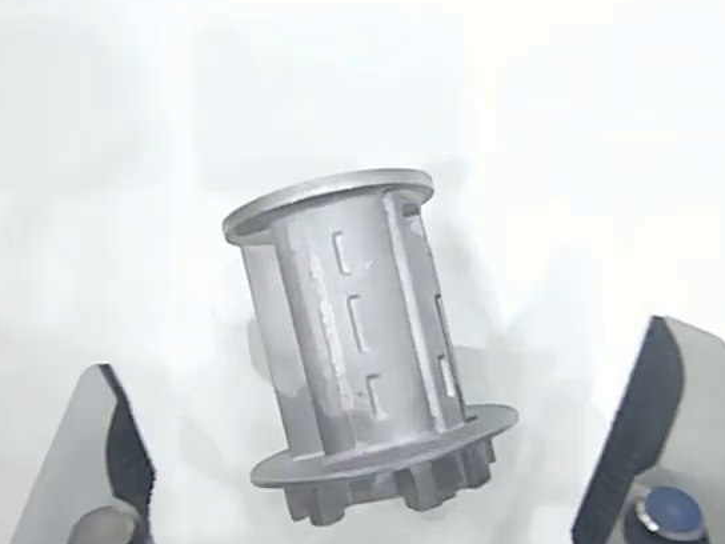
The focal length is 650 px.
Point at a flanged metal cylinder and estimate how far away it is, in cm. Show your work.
Position in the image: (376, 418)
Edges: (342, 175), (391, 496)
Size in the image = √((391 − 342)² + (496 − 175)²) = 325 px
Physical size ≈ 6.1 cm
Depth = focal length × physical size / size in the image = 650 × 6.1 / 325 = 12.2 cm
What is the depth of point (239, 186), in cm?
16.3
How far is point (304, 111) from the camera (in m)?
0.158
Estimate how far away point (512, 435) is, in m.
0.169
